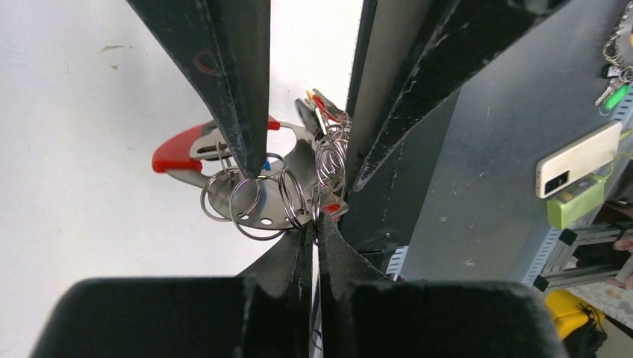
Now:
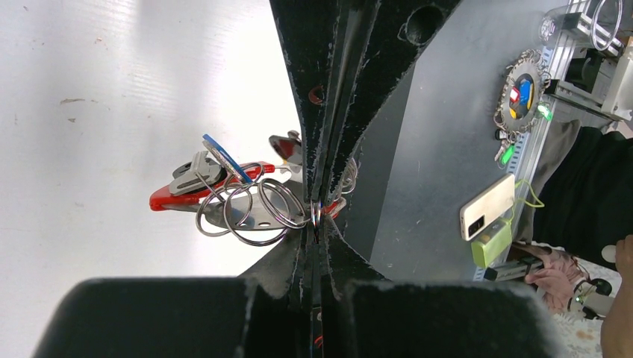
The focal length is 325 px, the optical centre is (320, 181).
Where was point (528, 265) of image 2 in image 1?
[622, 230]
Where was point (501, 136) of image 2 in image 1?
[611, 73]
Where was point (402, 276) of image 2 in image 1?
[457, 230]
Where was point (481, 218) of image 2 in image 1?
[565, 173]
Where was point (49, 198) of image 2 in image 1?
[105, 141]
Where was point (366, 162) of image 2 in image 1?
hidden
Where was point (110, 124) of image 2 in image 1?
[149, 70]
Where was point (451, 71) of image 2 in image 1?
out of view
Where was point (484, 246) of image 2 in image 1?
[562, 206]
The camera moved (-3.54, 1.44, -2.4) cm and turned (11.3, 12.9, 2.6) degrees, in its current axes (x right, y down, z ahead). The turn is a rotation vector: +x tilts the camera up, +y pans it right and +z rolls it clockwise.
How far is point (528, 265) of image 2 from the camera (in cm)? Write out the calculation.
In image 1: (622, 230)
Lens distortion: small
Without the rotation = (622, 230) rotated by (-11.3, -12.9, -2.6) degrees = (519, 274)
Parallax in x = 519 - 528 = -9 px, too small to triangulate
Depth ~ 82.9 cm
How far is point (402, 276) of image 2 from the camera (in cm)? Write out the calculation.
In image 1: (457, 230)
Lens distortion: small
Without the rotation = (457, 230) rotated by (-11.3, -12.9, -2.6) degrees = (385, 288)
Parallax in x = 385 - 402 = -17 px
Pixels from centre = 385 - 320 = 65 px
Depth = (focal length * move right - pixels from centre * move ahead) / parallax = (325 * (-3.54) - 65 * (-2.4)) / (-17) = (-1150.5 - (-156)) / (-17) = -994.5 / (-17) = 58.5 cm
